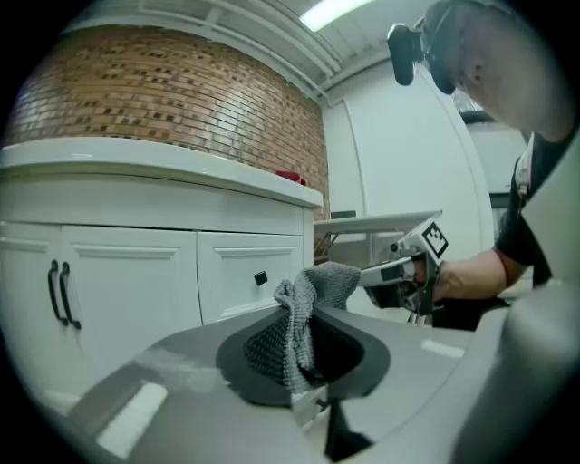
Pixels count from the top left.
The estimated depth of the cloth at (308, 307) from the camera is 3.9 in.
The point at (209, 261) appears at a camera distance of 9.8 in.
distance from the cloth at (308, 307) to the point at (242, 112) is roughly 47.6 in
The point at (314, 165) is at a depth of 50.7 in.
